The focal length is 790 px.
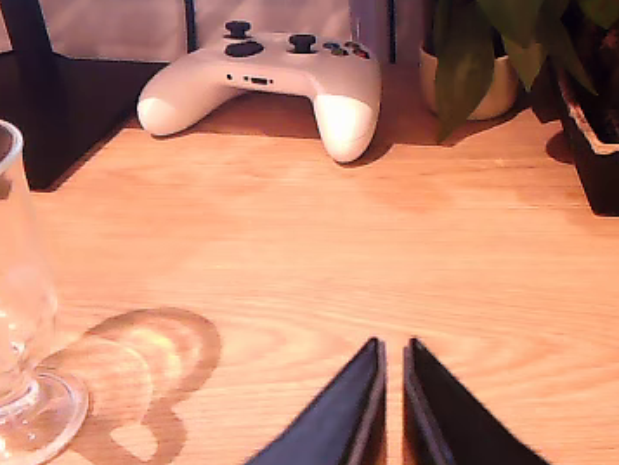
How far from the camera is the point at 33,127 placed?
1.746 ft

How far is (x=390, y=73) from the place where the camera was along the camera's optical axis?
0.587 m

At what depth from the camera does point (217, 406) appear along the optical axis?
31.4cm

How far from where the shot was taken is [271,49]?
521 millimetres

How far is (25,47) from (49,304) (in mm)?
364

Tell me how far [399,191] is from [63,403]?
0.682 feet

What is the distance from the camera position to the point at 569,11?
43.4 cm

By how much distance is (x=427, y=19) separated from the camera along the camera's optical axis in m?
0.507

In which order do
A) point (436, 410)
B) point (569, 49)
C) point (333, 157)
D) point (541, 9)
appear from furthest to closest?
point (333, 157) > point (569, 49) > point (541, 9) > point (436, 410)

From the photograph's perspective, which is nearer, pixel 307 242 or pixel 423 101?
pixel 307 242

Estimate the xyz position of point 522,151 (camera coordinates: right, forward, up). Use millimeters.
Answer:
(130, 471, 49)

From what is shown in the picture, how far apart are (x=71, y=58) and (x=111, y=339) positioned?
35.1 cm

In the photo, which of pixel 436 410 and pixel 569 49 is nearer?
pixel 436 410

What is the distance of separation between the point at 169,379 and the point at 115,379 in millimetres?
22

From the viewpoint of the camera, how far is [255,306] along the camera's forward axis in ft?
1.195

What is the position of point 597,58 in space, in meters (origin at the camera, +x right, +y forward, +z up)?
(0.166, 0.440, 0.101)

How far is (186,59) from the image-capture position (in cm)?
52.8

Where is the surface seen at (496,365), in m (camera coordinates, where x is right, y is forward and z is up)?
(0.076, 0.319, -0.054)

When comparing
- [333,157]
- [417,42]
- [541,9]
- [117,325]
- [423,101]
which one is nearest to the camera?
[117,325]

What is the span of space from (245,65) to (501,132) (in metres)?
0.170

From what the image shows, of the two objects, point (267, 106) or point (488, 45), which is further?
point (267, 106)

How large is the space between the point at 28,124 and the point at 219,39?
137mm

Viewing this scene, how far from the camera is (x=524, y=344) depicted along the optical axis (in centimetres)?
32.8
